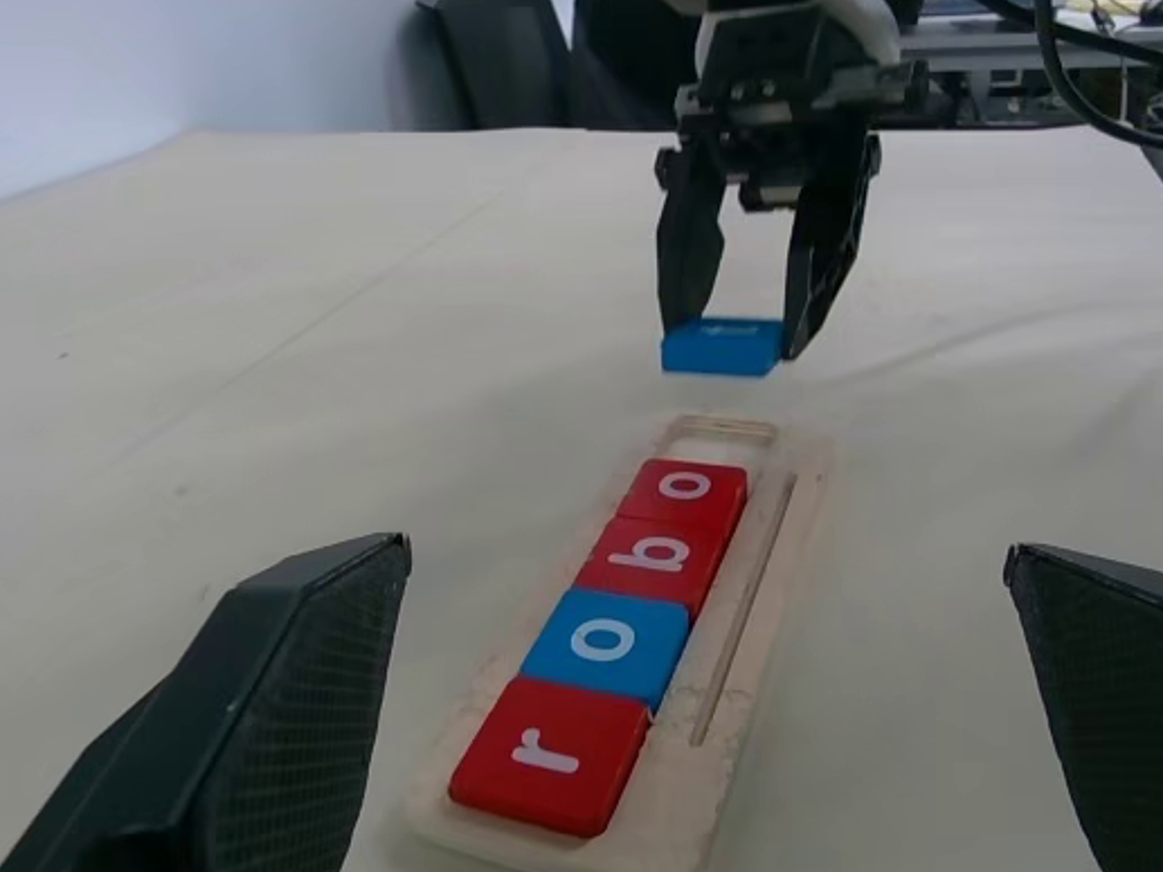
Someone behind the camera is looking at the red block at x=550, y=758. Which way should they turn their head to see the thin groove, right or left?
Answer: Right.
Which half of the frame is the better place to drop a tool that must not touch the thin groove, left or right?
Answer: Left.
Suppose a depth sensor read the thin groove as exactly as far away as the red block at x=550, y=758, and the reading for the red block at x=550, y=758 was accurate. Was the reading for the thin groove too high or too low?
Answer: Too low.
